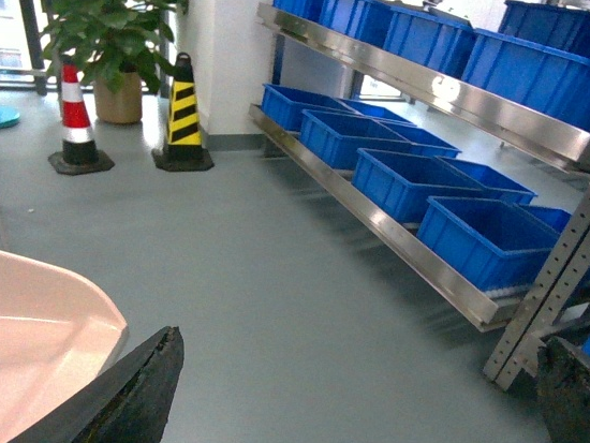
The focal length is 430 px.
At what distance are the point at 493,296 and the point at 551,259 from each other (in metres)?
0.217

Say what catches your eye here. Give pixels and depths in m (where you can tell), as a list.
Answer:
- perforated upright post [572, 262]: 1.236 m
- potted plant [109, 27]

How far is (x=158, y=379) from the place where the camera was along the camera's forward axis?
0.281 feet

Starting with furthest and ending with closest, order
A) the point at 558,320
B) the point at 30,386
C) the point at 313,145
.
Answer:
1. the point at 313,145
2. the point at 558,320
3. the point at 30,386

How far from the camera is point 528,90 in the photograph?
1186 mm

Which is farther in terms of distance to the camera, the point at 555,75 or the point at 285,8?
the point at 285,8

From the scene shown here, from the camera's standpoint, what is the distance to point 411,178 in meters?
2.101

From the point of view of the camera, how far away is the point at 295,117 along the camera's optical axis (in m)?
2.427

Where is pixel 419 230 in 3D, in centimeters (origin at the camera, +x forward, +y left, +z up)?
(163.4, -48.5, -3.4)

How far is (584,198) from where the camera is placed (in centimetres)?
116.7

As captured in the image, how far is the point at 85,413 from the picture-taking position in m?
0.071

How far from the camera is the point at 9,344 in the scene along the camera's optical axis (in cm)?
23.3

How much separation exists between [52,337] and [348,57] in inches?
72.47

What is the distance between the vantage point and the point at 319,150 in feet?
7.225

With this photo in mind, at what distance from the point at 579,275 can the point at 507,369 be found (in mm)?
449

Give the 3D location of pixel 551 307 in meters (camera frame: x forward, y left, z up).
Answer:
(1.298, -0.815, -0.272)

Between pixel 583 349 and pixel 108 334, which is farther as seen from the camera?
pixel 583 349

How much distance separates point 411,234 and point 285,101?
1.178 meters
